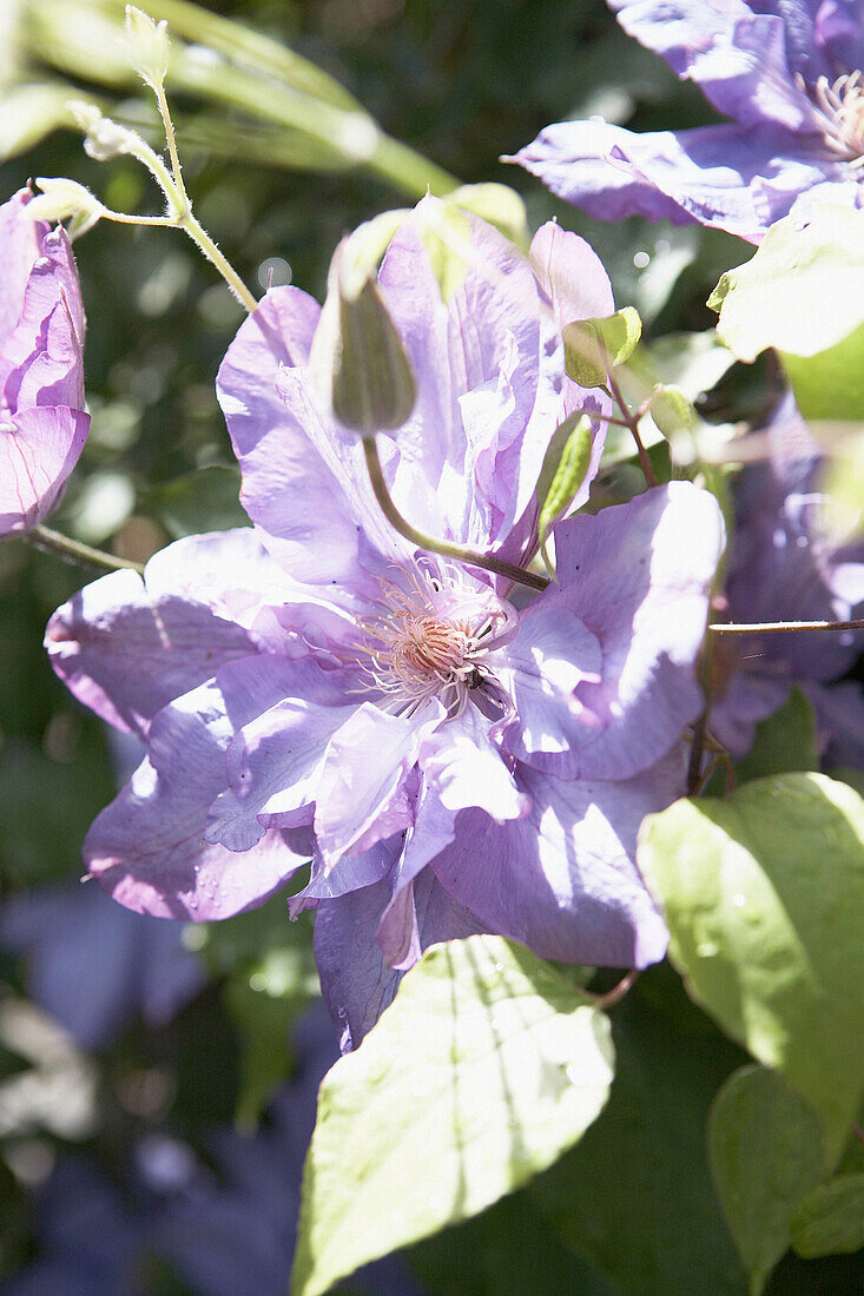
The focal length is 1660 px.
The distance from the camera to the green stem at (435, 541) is 25.0 cm.
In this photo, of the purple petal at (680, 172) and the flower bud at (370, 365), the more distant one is the purple petal.
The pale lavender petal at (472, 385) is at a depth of 28.3 cm.
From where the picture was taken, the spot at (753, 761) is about 31.3 cm away.
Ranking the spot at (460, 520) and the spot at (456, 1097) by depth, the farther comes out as the spot at (460, 520).
